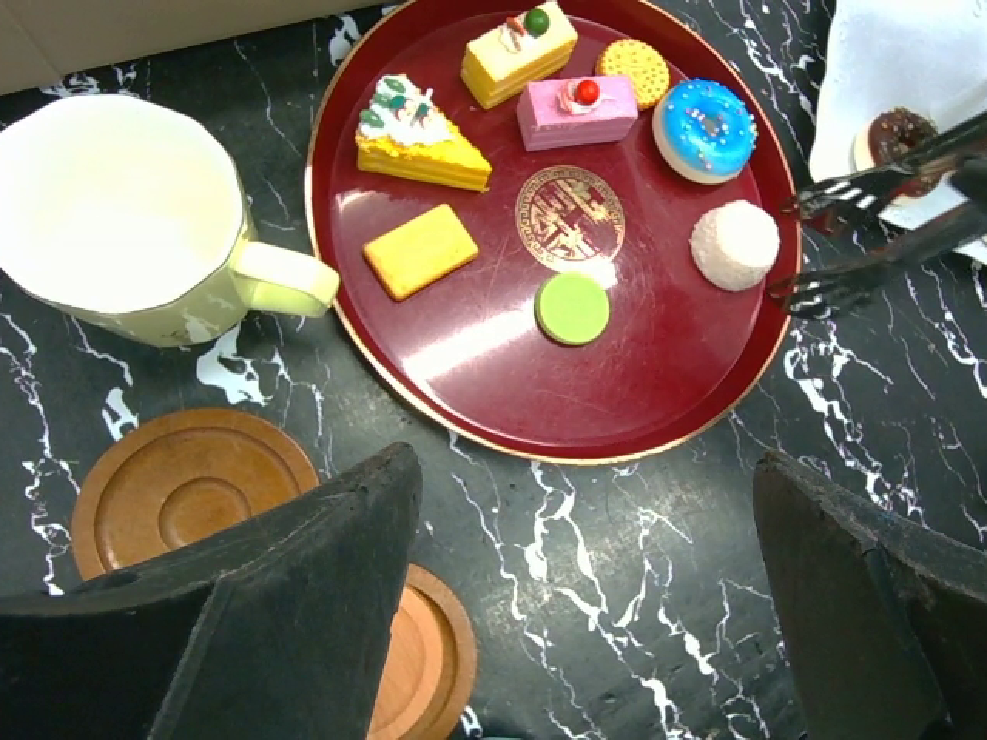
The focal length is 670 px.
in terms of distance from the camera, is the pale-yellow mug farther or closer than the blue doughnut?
Closer.
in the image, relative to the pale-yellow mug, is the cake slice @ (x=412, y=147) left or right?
Right.
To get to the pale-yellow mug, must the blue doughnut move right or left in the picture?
Left.
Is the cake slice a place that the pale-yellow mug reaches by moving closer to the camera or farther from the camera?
Farther.
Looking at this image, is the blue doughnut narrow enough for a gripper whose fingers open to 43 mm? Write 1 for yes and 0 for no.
0
